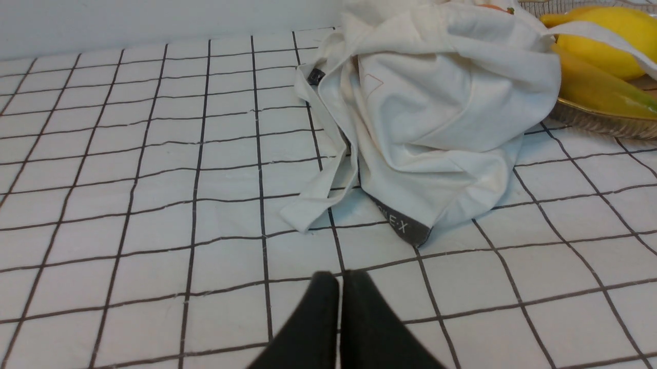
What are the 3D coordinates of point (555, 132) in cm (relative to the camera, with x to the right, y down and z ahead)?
(18.2, -4.7, 37.8)

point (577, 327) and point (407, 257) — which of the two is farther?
point (407, 257)

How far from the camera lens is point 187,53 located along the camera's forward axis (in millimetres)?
502

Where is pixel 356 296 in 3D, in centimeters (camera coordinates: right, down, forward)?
(0.5, 2.3, 9.9)

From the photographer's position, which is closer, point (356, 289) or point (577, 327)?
point (356, 289)

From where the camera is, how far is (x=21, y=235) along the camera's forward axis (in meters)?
0.312

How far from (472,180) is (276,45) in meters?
0.291

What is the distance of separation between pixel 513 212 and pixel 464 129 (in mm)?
66

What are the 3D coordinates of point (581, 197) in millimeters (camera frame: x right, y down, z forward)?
(175, 5, 324)

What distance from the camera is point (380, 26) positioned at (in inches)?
12.46

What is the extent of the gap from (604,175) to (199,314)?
0.974 ft

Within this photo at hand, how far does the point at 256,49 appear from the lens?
0.505m

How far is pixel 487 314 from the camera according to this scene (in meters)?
0.261

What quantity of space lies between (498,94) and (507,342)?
156mm

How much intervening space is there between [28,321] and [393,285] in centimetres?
21.0

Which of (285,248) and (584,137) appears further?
(584,137)

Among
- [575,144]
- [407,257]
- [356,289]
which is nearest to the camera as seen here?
[356,289]

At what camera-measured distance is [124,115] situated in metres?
0.416

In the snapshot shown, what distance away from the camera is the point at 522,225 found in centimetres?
30.9

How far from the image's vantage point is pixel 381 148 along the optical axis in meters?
0.330

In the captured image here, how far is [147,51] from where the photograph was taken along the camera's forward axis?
50.5cm

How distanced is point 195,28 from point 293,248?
343 millimetres

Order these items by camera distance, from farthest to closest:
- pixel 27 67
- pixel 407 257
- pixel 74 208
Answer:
pixel 27 67, pixel 74 208, pixel 407 257
